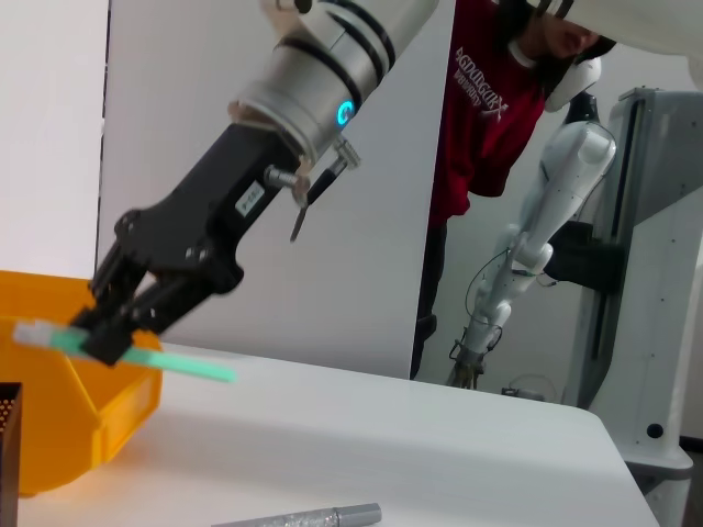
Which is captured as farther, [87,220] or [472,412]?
[87,220]

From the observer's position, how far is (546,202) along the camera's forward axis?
1820 millimetres

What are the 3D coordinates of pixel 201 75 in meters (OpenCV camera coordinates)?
(-0.168, -0.226, 0.793)

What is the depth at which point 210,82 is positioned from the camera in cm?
79.3

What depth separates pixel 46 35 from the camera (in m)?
0.680

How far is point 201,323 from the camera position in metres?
0.830

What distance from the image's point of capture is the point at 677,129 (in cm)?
179.8

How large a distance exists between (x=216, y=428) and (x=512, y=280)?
1476mm

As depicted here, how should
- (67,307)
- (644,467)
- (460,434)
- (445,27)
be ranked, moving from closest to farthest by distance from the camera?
(67,307), (460,434), (445,27), (644,467)

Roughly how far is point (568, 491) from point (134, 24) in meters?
0.678

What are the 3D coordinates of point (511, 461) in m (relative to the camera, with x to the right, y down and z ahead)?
(0.141, 0.165, 0.569)

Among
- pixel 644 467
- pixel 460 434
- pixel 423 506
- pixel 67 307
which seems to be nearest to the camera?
pixel 423 506

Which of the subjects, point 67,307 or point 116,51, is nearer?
point 67,307

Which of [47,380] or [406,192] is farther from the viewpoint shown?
[406,192]

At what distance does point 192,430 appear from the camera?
0.562 metres

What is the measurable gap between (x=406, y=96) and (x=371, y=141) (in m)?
0.065

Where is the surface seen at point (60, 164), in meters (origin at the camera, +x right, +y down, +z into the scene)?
(-0.308, -0.112, 0.736)

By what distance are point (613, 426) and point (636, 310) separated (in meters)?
0.351

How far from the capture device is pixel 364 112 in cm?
77.8

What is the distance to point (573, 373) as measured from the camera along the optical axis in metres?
2.085

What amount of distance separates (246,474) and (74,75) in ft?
1.617

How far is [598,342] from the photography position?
2.004 metres

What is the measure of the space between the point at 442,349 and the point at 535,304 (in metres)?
0.380
